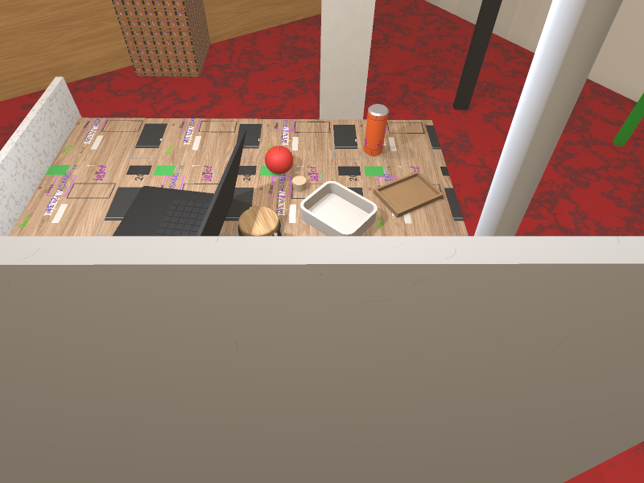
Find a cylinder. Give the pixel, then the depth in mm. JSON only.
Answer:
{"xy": [299, 183], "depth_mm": 1084}

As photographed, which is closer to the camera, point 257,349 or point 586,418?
point 257,349

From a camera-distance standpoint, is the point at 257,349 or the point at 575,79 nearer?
the point at 257,349

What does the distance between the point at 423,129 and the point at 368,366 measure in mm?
1080

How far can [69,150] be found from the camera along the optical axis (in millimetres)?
1188

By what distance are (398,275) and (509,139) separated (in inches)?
14.09

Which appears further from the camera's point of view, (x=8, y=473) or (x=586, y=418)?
(x=8, y=473)

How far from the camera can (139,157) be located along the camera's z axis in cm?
117.7

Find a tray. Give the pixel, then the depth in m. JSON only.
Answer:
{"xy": [407, 194], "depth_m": 1.098}

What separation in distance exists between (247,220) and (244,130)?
0.619ft

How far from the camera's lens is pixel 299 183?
3.562ft

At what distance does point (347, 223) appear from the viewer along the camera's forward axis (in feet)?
3.373

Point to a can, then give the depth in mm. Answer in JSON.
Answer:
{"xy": [375, 130], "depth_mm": 1131}

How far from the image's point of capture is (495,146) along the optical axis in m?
2.378

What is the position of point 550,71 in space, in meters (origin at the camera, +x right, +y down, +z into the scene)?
(0.224, -0.167, 0.427)

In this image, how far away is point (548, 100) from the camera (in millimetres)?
447

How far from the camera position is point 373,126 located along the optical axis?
44.33 inches

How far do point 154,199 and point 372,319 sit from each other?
35.67 inches

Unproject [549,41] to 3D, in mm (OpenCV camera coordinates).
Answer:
(216, -190, 412)

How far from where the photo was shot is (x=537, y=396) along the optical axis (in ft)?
1.265
